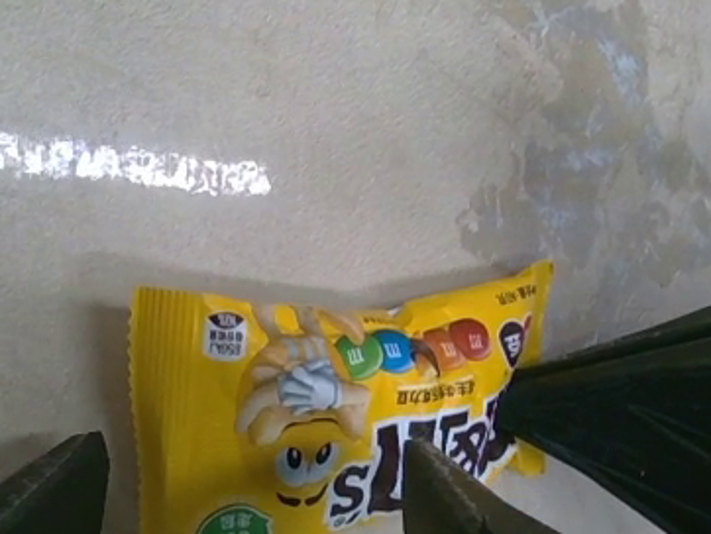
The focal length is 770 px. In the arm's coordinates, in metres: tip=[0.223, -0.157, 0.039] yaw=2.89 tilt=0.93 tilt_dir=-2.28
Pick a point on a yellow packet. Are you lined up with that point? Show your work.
Yellow packet: at (273, 411)
Going straight down, the gripper lands at: (238, 450)
Error right in the image ≈ 0.007 m
Error up in the image ≈ 0.008 m
Image right, in the arm's axes = (cos(yaw), sin(yaw)) = (cos(2.89), sin(2.89)) = (-0.969, 0.249)
Image up, in the arm's axes = (-sin(yaw), cos(yaw)) = (-0.249, -0.969)
Move = error right × image right + error up × image up = 0.007 × (-0.969, 0.249) + 0.008 × (-0.249, -0.969) = (-0.009, -0.006) m
Target = tip + move = (0.223, -0.157) + (-0.009, -0.006) = (0.214, -0.163) m
Distance to move = √((-0.009)² + (-0.006)²) = 0.011 m
Lined up (within 0.02 m)? 0.011 < 0.02, so yes
